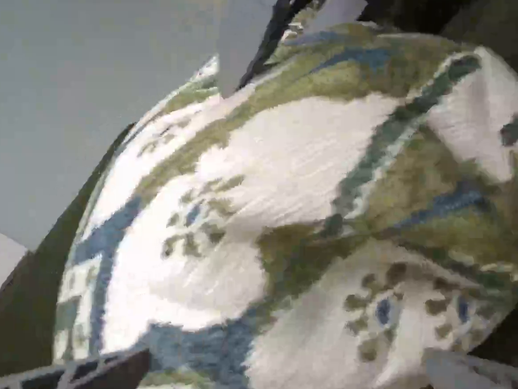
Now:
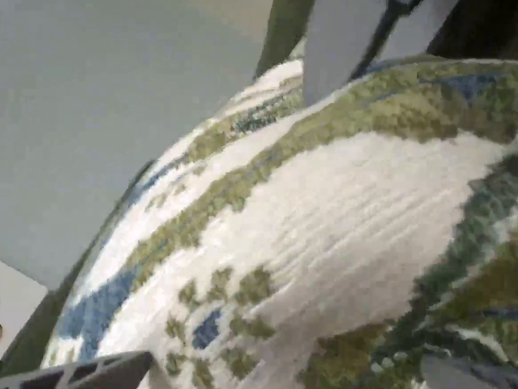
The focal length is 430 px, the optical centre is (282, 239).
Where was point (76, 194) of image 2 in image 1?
[53, 159]
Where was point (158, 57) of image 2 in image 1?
[133, 30]
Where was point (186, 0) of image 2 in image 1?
out of view
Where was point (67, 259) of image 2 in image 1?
[44, 221]
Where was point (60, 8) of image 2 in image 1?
out of view
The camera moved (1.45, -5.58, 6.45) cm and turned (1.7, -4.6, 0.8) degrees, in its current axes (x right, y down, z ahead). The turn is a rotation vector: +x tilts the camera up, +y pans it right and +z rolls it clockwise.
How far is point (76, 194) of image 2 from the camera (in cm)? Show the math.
Same point in image 1: (53, 159)
Lens distortion: too large to triangulate
Depth ≈ 113.4 cm
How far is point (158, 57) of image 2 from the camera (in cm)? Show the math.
Same point in image 1: (133, 30)
Lens distortion: too large to triangulate
Depth ≈ 145.6 cm
